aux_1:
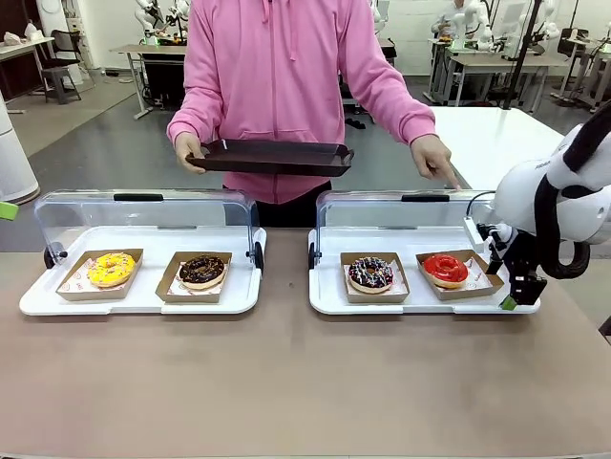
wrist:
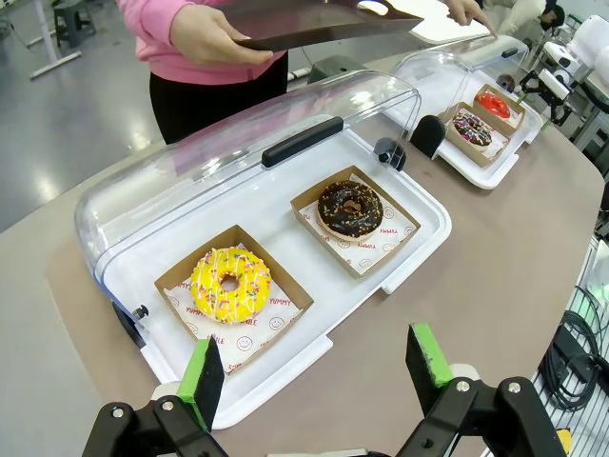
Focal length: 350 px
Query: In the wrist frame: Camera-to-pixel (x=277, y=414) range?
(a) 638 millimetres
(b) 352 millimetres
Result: b
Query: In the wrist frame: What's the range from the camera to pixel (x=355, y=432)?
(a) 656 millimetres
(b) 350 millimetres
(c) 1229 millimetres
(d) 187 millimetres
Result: b
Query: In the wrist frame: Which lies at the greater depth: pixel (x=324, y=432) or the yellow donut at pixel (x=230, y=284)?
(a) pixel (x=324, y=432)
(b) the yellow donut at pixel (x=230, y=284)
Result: b
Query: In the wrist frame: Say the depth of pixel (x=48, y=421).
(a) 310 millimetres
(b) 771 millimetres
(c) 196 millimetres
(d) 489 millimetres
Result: a
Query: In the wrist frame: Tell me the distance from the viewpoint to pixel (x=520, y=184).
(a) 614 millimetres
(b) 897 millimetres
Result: a
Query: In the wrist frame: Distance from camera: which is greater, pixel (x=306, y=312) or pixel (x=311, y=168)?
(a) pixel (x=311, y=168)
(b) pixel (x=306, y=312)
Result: a
